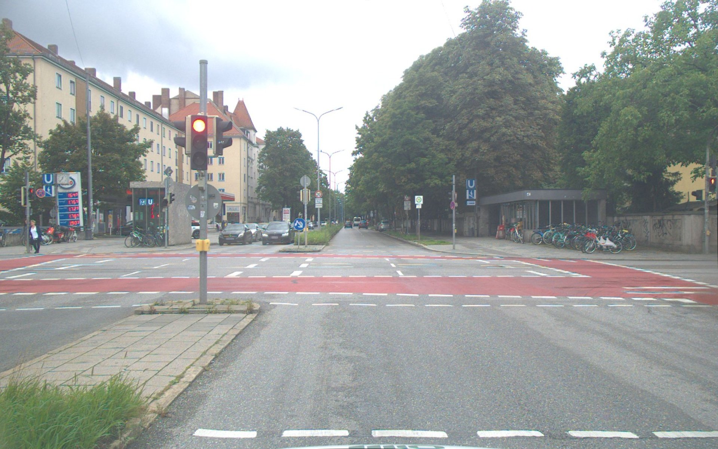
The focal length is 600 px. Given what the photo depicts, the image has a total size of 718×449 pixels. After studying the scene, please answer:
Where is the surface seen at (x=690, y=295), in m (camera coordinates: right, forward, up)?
(6.74, 12.52, -1.47)

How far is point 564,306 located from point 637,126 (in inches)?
758

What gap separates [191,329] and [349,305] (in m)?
3.42

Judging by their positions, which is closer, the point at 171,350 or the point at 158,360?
the point at 158,360

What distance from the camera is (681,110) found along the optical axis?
84.3 feet

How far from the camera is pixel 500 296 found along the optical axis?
40.6 feet

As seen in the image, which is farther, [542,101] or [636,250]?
[542,101]

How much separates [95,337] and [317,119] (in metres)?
44.1

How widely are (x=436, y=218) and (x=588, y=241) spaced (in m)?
44.0

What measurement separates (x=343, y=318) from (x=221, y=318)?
1879mm

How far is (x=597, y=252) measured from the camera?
93.2ft

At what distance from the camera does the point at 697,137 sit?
91.2 feet

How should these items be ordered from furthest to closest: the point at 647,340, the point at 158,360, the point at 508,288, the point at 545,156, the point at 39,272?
the point at 545,156 > the point at 39,272 > the point at 508,288 > the point at 647,340 > the point at 158,360

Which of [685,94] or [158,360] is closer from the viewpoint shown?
[158,360]

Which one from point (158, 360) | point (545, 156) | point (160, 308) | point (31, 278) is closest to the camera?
point (158, 360)

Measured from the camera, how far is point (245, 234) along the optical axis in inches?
1607

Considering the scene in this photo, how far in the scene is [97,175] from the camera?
164 feet

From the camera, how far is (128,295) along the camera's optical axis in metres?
12.8

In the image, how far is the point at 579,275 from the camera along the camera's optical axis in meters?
17.0

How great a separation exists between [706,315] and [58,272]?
17.9 m

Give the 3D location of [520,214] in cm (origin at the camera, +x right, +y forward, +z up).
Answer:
(1017, 3945, 36)

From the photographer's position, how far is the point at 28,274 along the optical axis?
1819 cm

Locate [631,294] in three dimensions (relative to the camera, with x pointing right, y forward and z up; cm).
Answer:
(568, 1284, -149)
